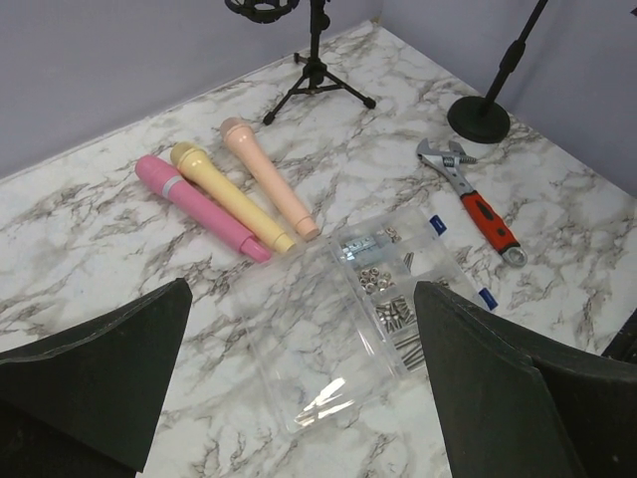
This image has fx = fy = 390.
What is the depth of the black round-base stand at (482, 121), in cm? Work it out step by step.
Actual size ≈ 10.6 cm
Edge pixels: (451, 108), (508, 132)
Apparent size = √((508 - 451)² + (132 - 108)²) = 62 px
Depth = focal length · actual size / apparent size = 390 · 10.6 / 62 = 66.7 cm
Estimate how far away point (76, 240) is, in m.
0.514
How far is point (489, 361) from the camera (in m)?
0.087
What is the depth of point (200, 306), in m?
0.480
